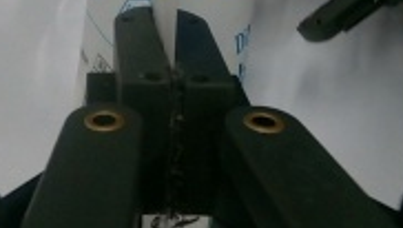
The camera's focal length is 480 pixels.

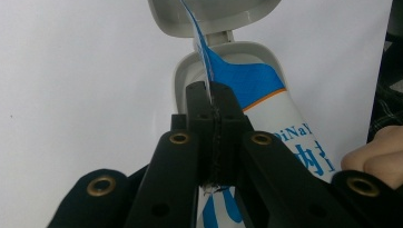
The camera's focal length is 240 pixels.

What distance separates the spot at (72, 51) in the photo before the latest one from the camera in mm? 280
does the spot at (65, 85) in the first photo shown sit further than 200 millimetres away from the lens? yes
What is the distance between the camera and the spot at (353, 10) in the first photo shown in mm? 258
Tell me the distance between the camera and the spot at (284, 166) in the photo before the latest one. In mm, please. 71
